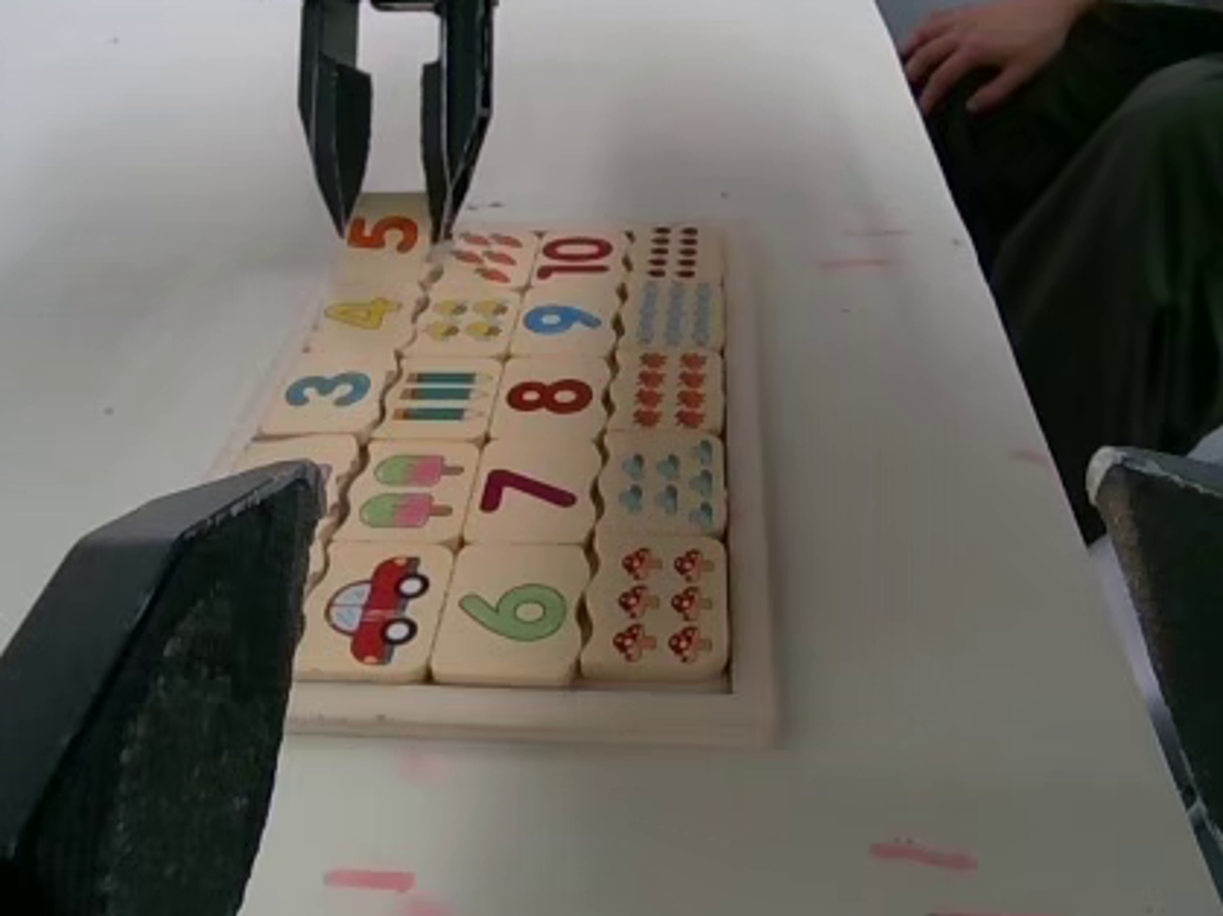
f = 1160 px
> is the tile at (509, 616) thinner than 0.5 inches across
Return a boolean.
false
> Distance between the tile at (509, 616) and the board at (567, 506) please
1.4 inches
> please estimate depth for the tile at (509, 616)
8.9 inches
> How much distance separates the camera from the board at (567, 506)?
10.0 inches
